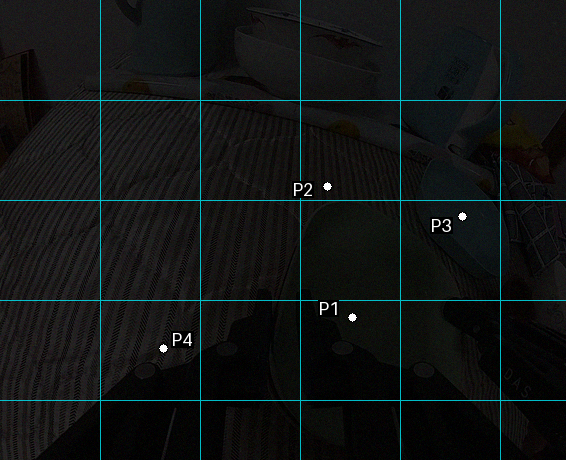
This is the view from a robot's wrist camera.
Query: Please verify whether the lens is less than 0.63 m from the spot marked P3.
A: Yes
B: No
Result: A
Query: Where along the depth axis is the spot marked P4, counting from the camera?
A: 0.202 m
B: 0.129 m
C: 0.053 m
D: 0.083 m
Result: B
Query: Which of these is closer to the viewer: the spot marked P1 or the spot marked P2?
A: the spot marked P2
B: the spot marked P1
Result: B
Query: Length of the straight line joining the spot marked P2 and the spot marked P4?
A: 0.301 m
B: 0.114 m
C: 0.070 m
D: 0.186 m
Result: D
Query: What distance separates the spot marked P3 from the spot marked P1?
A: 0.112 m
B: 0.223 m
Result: B
